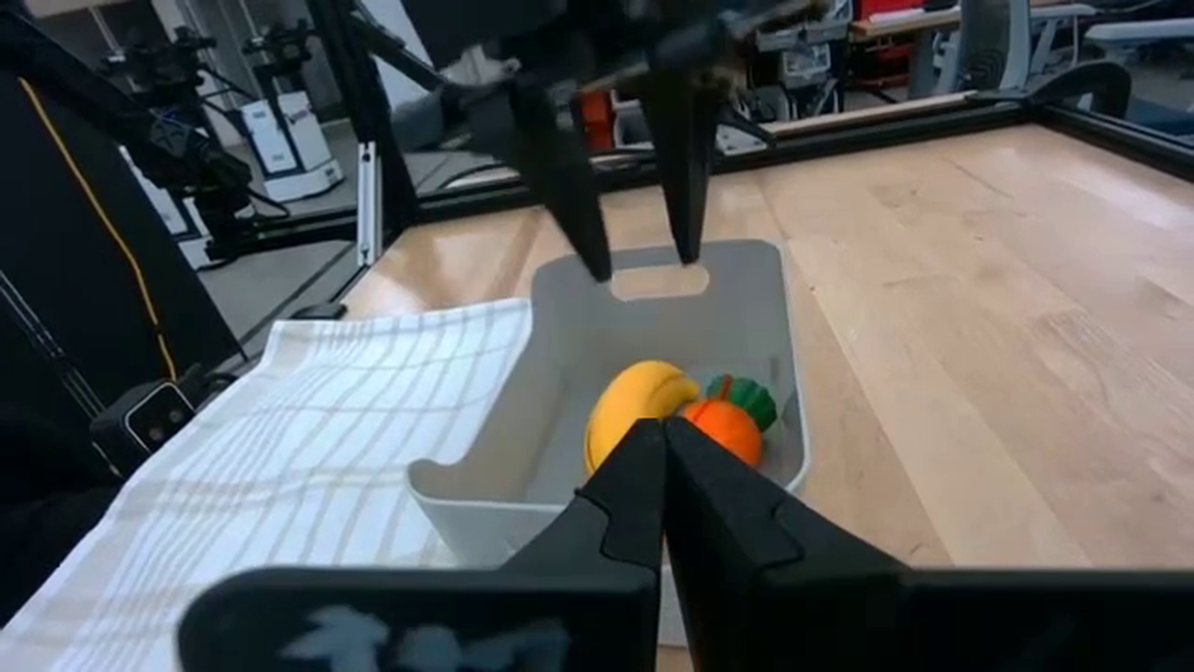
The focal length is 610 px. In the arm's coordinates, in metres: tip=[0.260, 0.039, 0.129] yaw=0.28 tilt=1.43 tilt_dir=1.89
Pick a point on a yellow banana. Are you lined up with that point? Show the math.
Yellow banana: pixel (635, 404)
Where the gripper would land, going straight down: below the image
Offset right in the image ≈ -0.016 m
Offset up in the image ≈ 0.162 m
Image right, in the arm's axes = (cos(yaw), sin(yaw)) = (cos(0.28), sin(0.28)) = (0.961, 0.276)
Image up, in the arm's axes = (-sin(yaw), cos(yaw)) = (-0.276, 0.961)
Move = offset right × image right + offset up × image up = -0.016 × (0.961, 0.276) + 0.162 × (-0.276, 0.961) = (-0.060, 0.151) m
New position = tip + move = (0.260, 0.039) + (-0.060, 0.151) = (0.200, 0.190) m
Distance to move = √((-0.060)² + 0.151²) = 0.162 m
Lined up (within 0.02 m)? 0.162 ≥ 0.02, so no
